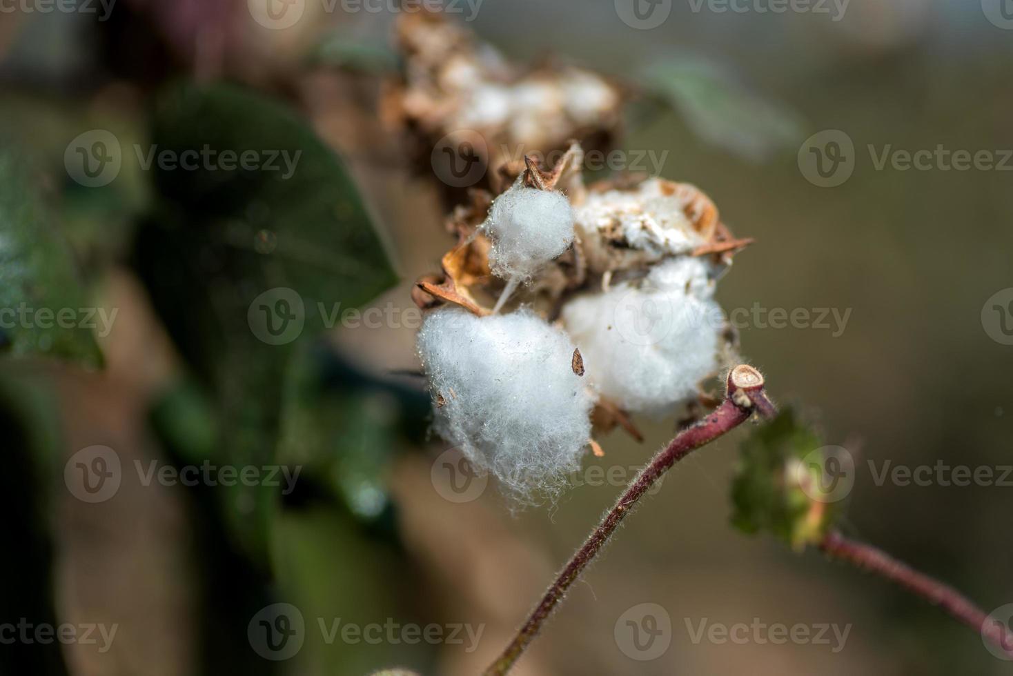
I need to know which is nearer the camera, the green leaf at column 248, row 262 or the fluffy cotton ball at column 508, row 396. The fluffy cotton ball is closer.
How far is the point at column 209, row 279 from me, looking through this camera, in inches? Close to 9.2 in.
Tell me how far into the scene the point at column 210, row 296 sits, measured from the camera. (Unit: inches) It's 9.2 in away.
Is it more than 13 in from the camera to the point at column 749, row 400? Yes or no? No.
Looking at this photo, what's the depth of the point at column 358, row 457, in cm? Roughly 26.3 cm from the viewpoint.
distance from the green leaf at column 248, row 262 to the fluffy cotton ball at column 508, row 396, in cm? 8.3 cm or so.
